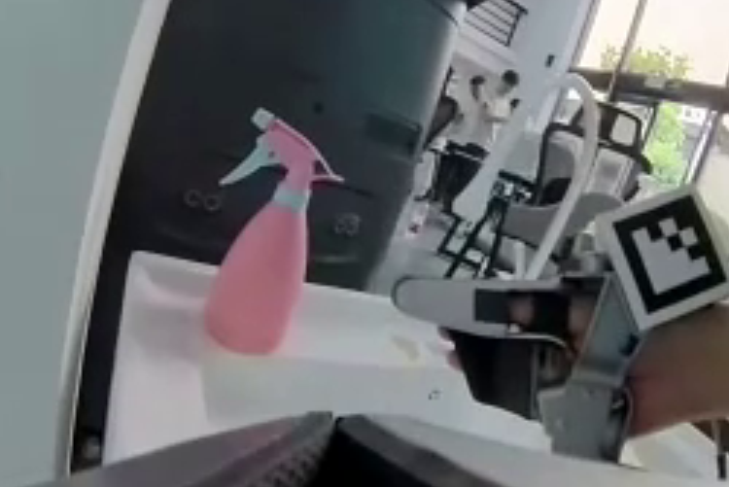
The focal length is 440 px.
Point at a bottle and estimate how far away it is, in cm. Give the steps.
Position in the image: (258, 252)
Edge pixels: (225, 349), (297, 133)
Size in the image = sqrt((297 - 225)^2 + (349 - 133)^2) = 228 px
True size: about 20.4 cm
Depth = focal length * true size / size in the image = 440 * 20.4 / 228 = 39.4 cm
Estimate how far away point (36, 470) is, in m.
0.254
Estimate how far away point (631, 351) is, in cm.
19.9
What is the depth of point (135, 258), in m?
0.424
